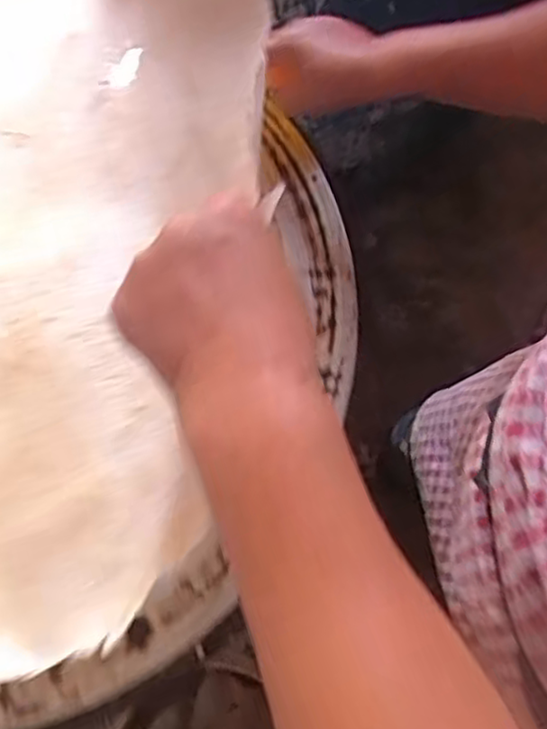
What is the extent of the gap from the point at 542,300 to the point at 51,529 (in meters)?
1.249

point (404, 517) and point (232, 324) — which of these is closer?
point (232, 324)

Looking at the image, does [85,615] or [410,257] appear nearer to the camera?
[85,615]

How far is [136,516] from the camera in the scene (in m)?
0.378

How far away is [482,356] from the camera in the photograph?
1.446m

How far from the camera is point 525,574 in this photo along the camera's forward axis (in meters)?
0.341

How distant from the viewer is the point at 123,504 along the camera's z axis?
15.17 inches

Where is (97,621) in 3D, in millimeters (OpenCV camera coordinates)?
(-88, 128, 370)

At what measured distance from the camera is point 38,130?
1.846ft

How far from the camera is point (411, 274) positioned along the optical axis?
55.00 inches

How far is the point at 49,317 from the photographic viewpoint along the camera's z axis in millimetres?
454

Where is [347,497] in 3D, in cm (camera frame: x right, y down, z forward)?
(2.5, 4.4, 24.7)

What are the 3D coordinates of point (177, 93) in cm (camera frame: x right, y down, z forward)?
(-6.3, -17.9, 45.5)

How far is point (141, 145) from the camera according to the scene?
1.561ft

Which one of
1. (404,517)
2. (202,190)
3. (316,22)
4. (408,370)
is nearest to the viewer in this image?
(202,190)

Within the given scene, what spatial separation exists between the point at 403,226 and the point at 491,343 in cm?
29.6

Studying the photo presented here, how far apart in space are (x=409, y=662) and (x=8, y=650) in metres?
0.245

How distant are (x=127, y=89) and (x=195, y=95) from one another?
10.4cm

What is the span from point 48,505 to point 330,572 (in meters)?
0.230

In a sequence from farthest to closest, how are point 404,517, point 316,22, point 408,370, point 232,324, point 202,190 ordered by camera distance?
point 408,370
point 404,517
point 316,22
point 202,190
point 232,324

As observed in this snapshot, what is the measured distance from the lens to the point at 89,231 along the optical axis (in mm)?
479

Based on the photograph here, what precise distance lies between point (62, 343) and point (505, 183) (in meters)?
1.189

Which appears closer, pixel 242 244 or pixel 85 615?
pixel 242 244
